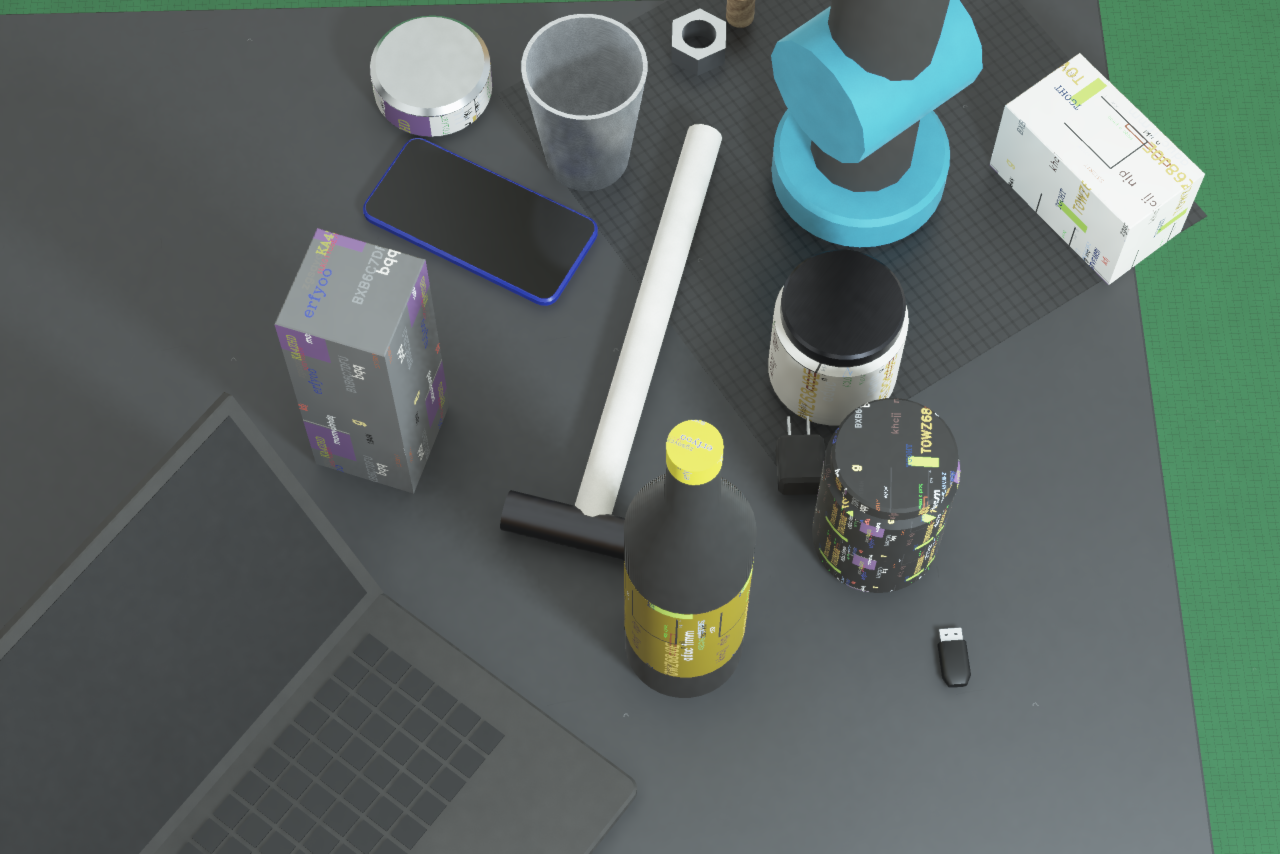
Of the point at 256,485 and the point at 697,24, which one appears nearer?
the point at 256,485

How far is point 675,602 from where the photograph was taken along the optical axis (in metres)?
1.337

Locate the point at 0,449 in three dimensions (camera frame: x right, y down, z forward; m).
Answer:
(-0.427, 0.015, 1.561)

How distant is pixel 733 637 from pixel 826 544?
0.105 m

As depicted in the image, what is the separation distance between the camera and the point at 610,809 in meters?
1.444

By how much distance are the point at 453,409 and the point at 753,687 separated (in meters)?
0.279

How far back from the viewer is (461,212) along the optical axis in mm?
1630

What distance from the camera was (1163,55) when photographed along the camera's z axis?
277.7 cm

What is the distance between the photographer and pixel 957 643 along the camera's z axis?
1493mm

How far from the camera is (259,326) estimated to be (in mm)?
1600

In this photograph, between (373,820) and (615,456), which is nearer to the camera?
(373,820)

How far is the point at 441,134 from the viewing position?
165.9 centimetres

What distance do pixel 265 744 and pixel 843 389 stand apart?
16.98 inches

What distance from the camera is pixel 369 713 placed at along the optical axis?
4.820ft

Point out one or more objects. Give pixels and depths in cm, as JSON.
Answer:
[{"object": "nut", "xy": [702, 28], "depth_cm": 169.3}, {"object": "plug", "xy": [799, 462], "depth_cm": 153.0}]

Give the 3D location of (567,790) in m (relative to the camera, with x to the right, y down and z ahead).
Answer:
(-0.045, 0.225, 1.449)

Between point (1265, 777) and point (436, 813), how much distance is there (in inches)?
48.57
